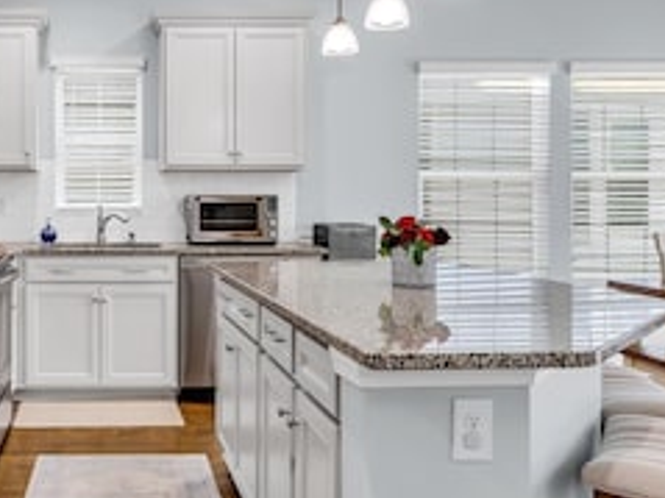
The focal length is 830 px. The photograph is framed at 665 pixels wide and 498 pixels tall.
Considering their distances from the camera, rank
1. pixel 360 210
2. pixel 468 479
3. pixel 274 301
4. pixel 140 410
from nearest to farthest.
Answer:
pixel 468 479
pixel 274 301
pixel 140 410
pixel 360 210

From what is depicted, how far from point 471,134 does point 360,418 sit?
4785mm

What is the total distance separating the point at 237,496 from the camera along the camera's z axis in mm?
3444

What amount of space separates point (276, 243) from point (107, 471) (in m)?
2.32

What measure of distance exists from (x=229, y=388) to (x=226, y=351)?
0.15 meters

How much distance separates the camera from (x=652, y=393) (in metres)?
2.43

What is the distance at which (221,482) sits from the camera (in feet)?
11.9

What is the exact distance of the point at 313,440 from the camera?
6.87 ft

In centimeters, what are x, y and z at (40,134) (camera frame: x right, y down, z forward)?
(-199, -78, 537)

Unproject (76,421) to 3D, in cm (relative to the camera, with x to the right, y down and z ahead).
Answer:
(-143, 97, 449)

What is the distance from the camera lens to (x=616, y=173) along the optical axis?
663 centimetres

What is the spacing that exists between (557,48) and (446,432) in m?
5.15

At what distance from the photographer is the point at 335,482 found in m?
1.91

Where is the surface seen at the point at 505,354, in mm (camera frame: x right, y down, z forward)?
(303, 197, 1720)

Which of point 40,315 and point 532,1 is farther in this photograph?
point 532,1

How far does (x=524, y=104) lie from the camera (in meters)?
6.41

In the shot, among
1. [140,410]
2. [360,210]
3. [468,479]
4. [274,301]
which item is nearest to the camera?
[468,479]

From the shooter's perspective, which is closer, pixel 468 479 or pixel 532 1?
pixel 468 479

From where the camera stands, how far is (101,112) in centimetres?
547

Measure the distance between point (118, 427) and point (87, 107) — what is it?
226cm

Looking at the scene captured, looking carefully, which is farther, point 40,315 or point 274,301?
point 40,315

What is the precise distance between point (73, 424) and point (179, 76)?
2314 mm

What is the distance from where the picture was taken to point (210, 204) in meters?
5.46
